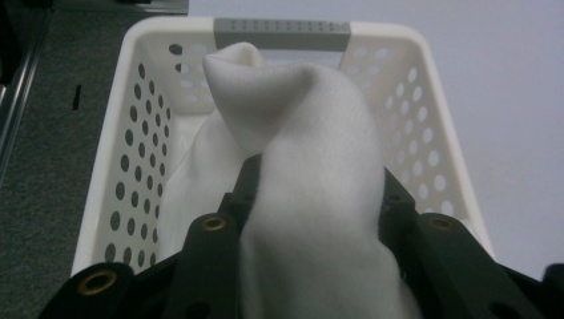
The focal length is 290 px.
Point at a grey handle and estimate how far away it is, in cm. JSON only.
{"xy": [278, 29], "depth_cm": 16.6}
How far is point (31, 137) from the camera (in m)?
0.870
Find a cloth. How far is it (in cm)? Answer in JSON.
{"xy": [313, 153], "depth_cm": 7.6}
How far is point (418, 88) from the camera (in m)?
0.171
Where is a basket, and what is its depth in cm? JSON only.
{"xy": [127, 166], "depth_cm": 14.1}
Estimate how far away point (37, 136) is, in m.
0.875
